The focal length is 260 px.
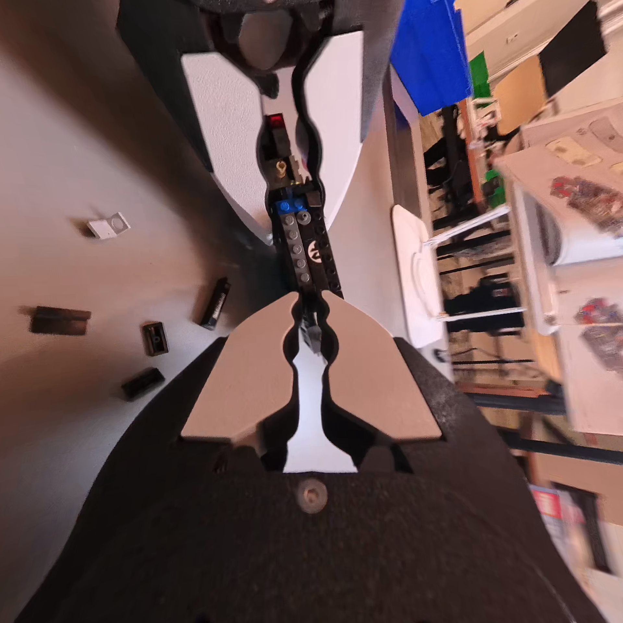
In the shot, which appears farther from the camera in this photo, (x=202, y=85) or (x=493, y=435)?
(x=202, y=85)

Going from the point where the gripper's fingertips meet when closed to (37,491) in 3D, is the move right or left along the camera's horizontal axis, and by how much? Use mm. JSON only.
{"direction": "left", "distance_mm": 103}

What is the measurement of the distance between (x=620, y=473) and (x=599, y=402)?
4.95 metres

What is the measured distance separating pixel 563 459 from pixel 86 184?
4.40m

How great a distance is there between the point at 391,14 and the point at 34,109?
15.2cm

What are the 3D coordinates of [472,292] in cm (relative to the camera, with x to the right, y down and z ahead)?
(133.6, -16.0, 216.4)

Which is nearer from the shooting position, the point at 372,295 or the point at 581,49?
the point at 372,295

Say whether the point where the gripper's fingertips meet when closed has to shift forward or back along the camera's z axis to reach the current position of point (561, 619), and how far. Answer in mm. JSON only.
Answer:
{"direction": "back", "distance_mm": 107}

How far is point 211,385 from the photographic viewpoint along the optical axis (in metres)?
0.08

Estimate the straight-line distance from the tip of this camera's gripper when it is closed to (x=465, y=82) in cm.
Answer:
66.2

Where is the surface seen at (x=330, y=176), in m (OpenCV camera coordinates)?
(0.010, -0.073, 0.140)

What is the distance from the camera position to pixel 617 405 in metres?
0.27

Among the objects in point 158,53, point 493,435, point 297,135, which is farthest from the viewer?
point 297,135

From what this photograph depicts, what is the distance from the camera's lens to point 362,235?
0.32 metres

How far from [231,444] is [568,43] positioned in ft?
7.40

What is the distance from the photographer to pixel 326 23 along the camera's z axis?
0.10 metres

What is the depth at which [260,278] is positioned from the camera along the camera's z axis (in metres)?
0.19

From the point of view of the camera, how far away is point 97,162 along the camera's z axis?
125 mm

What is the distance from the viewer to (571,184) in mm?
274

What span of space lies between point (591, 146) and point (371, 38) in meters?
0.35

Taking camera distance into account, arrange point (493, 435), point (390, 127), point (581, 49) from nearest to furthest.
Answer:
point (493, 435), point (390, 127), point (581, 49)

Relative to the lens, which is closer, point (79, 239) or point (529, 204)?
point (79, 239)

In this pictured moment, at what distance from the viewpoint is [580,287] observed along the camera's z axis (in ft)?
0.94

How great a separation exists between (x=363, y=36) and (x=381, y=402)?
13.9 centimetres

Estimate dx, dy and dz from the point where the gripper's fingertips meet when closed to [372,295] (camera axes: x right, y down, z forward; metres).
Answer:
(0.075, -0.012, 0.176)

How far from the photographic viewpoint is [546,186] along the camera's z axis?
0.28 meters

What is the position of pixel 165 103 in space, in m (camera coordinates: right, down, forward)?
(-0.058, -0.082, 0.103)
